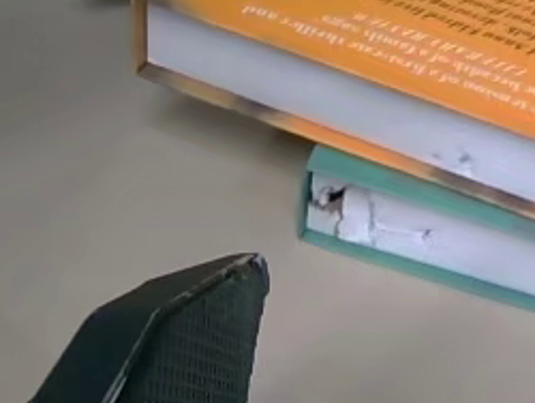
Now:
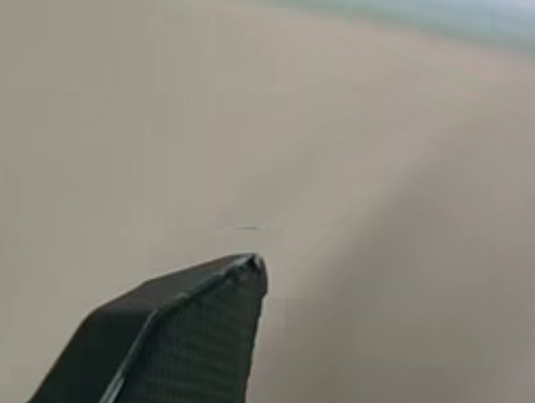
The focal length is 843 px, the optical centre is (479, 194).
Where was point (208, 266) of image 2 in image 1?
on the gripper
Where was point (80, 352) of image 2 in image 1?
on the gripper
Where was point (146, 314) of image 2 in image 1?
on the gripper
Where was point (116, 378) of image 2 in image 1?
on the gripper
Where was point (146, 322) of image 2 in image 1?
on the gripper
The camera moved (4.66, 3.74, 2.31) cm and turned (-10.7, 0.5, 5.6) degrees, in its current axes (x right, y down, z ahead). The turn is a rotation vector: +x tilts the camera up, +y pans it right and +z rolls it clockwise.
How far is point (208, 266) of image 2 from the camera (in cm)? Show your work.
Match in image 1: it moves with the camera, so can't triangulate
Depth by eye ≈ 9.6 cm
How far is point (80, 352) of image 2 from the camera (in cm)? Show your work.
Match in image 1: it moves with the camera, so can't triangulate
Depth by eye ≈ 7.1 cm
